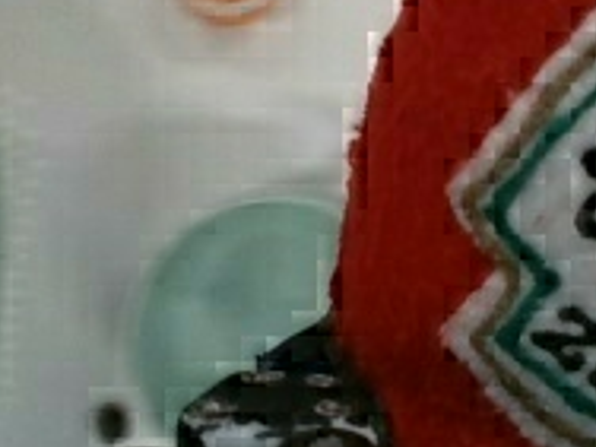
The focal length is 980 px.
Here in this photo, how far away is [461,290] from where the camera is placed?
11.3 cm

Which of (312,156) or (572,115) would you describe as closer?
(572,115)

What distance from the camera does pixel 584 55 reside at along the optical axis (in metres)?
0.10

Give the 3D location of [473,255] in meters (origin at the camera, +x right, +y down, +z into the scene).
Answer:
(0.020, 0.004, 0.111)

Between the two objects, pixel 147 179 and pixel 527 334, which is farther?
pixel 147 179

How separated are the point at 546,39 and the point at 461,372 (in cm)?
4.2

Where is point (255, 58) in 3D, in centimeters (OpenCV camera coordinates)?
(-2.0, -7.7, 45.1)

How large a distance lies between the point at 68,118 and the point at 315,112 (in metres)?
0.12

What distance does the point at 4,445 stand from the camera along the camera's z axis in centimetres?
46.0

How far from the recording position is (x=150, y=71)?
1.493ft

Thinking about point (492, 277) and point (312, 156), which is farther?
point (312, 156)

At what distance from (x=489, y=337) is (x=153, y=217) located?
35.3 cm

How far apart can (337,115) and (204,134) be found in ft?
0.20

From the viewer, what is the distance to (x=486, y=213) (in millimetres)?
108

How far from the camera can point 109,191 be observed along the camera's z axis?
45.7 cm

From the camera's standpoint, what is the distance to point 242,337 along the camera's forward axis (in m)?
0.45

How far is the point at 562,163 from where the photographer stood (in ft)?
0.33

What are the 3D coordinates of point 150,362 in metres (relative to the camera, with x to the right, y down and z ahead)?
(-0.068, 0.064, 0.455)

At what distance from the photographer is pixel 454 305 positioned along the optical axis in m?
0.12

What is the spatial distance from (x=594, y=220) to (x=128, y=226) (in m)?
0.37

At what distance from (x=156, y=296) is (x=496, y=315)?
35.5 cm
